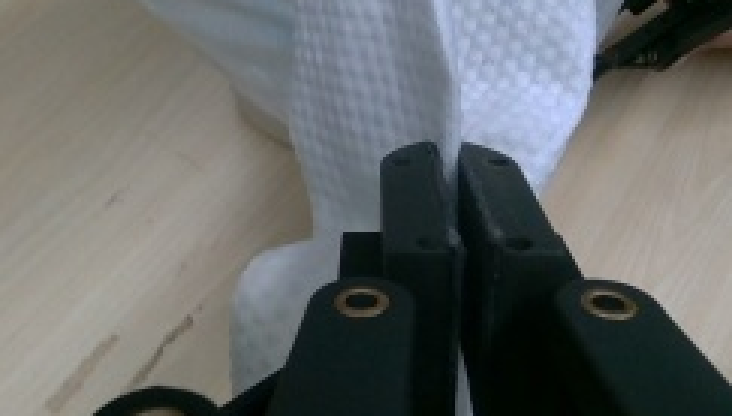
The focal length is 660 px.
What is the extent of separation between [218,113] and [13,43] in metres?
0.14

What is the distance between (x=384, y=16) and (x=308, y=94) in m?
0.04

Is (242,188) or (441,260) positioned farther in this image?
(242,188)

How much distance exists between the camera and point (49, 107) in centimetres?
39.6

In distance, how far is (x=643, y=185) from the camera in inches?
15.44

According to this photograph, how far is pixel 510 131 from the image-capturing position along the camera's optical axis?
146 mm

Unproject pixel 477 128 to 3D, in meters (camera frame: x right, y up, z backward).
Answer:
(0.025, 0.018, -0.147)

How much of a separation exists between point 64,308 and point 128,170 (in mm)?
83

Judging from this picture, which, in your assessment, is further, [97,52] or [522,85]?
[97,52]

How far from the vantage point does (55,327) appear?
34.5 centimetres

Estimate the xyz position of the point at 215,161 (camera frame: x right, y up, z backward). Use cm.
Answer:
(-8.8, 2.8, -38.7)

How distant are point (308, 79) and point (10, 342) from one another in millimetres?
265

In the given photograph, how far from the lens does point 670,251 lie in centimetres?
37.5

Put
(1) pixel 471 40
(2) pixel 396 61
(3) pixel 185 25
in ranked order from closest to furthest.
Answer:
(2) pixel 396 61, (1) pixel 471 40, (3) pixel 185 25

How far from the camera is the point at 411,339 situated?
67 mm

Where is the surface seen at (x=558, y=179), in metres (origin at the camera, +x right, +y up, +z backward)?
(0.117, 0.018, -0.393)

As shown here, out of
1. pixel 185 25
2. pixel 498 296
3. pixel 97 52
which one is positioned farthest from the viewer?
pixel 97 52

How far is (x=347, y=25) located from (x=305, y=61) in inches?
0.89

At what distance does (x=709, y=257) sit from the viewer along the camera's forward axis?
0.37 meters

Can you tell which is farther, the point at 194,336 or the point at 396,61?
the point at 194,336

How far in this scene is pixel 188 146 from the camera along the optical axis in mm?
389

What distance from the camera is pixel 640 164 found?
1.306 ft

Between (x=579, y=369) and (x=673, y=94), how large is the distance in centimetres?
40.9
